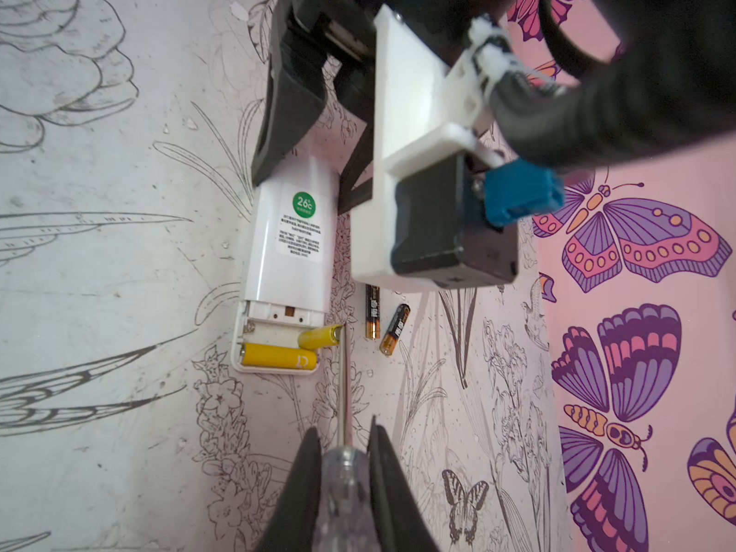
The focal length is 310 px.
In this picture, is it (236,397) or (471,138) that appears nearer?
(471,138)

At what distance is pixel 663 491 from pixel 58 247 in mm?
701

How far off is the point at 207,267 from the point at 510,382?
1.279 ft

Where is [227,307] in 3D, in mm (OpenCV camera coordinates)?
(-78, 16, 166)

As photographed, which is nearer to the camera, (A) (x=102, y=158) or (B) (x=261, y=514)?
(A) (x=102, y=158)

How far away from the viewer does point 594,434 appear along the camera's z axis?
0.52 metres

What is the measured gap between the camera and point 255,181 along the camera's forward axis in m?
0.17

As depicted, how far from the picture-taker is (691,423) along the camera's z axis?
458 mm

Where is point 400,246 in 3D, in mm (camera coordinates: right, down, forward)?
(9, -9, 95)

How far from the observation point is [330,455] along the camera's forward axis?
8.0 cm

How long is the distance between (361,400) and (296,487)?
17.1 centimetres

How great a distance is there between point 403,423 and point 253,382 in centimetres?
13.9

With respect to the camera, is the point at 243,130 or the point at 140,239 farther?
the point at 243,130

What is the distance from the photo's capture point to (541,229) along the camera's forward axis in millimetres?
585

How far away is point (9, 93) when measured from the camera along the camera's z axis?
0.11 metres

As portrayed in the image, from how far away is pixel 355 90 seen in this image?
0.12m

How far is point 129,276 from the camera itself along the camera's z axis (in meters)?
0.14
